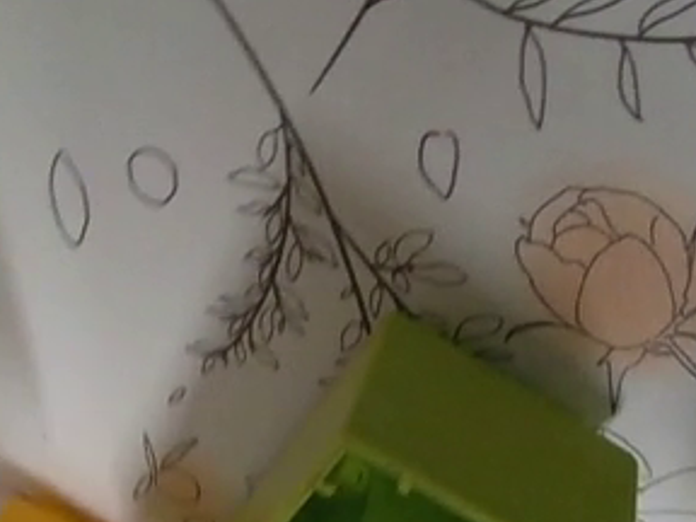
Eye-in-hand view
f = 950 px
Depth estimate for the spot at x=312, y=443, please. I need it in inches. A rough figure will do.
4in.
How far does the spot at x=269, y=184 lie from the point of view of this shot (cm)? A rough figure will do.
10cm.
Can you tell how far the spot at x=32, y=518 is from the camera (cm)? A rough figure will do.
13cm.
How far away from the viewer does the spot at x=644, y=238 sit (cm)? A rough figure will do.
9cm.
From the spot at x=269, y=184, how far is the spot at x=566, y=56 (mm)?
32mm.
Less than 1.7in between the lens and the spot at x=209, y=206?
No.
